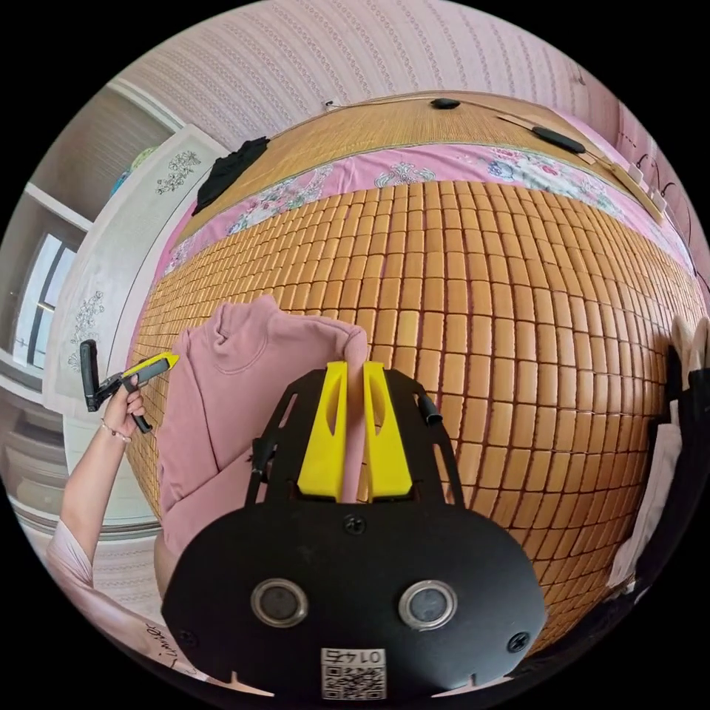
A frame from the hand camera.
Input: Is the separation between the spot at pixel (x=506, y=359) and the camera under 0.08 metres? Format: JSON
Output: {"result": false}
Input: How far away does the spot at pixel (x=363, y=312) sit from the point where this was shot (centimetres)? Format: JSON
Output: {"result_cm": 25.0}
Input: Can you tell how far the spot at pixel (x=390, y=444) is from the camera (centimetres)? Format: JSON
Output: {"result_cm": 7.1}
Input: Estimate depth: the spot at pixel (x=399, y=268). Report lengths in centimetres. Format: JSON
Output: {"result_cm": 25.0}
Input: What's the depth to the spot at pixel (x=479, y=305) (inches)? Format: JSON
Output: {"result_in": 8.2}
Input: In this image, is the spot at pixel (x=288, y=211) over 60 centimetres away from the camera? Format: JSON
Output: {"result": false}
